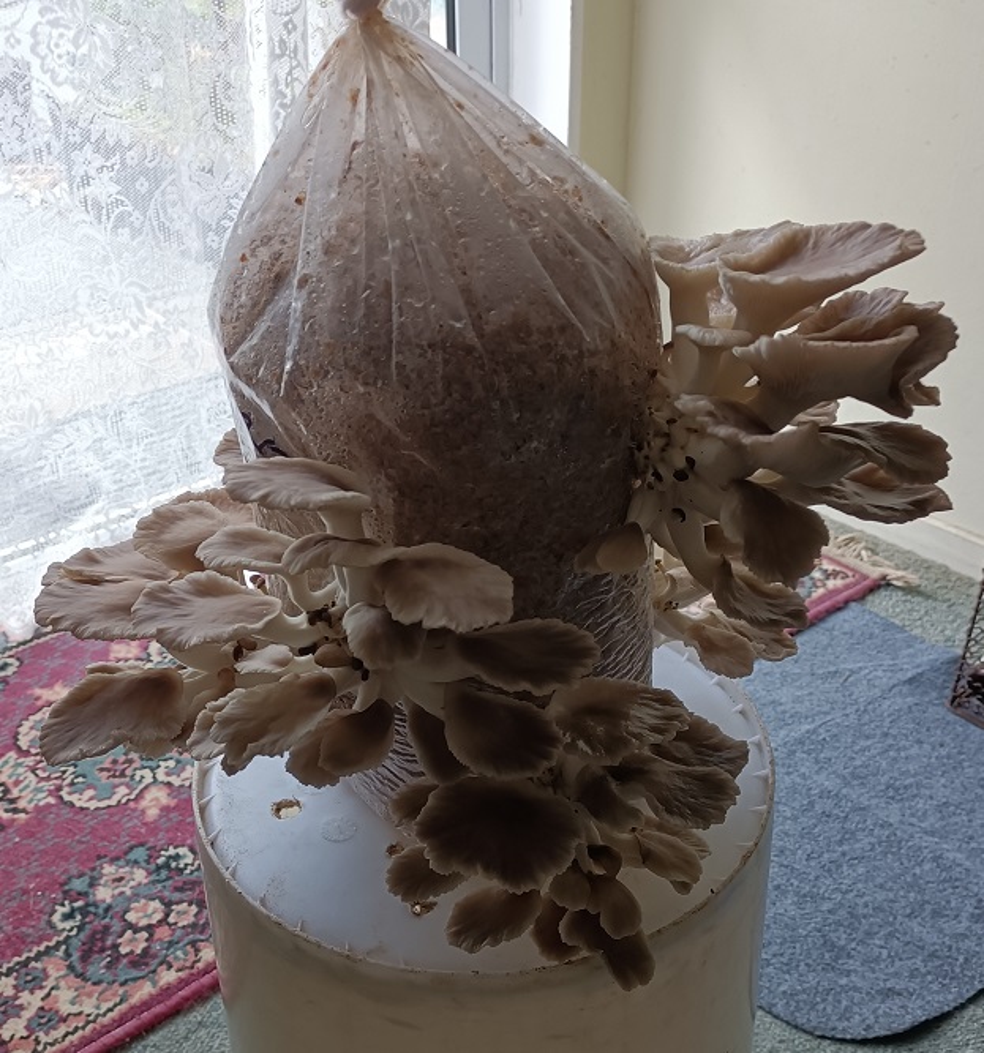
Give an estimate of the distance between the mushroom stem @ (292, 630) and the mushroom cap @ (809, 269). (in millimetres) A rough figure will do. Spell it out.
Two hundred seventy-six millimetres
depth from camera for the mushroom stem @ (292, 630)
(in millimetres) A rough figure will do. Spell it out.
Seven hundred fifty-one millimetres
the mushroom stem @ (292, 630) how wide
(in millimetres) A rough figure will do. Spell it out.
Thirteen millimetres
